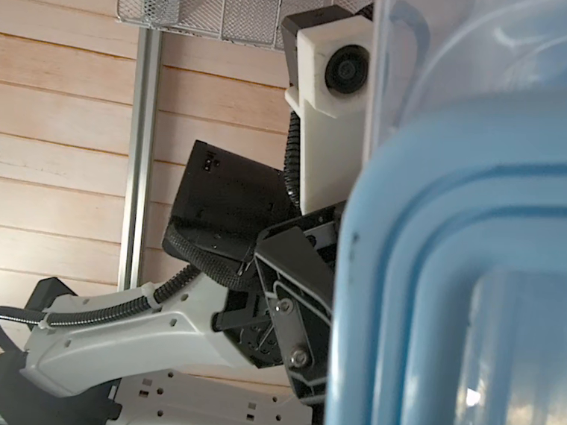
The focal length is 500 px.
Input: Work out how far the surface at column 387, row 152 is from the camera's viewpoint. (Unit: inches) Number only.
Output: 2.5
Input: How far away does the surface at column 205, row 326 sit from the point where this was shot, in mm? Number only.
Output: 360
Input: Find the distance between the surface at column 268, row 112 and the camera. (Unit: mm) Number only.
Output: 779
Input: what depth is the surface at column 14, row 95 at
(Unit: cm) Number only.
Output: 79.2
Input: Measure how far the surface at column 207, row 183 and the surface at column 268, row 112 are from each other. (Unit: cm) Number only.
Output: 51.5
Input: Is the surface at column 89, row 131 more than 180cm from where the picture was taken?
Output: no
